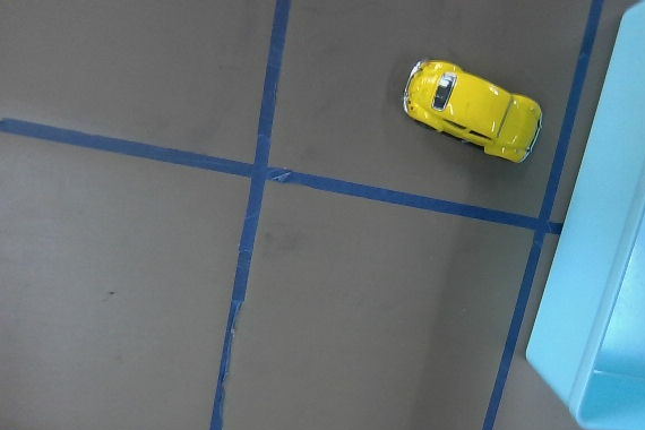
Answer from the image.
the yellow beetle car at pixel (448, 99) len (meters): 0.11
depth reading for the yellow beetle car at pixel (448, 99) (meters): 0.38
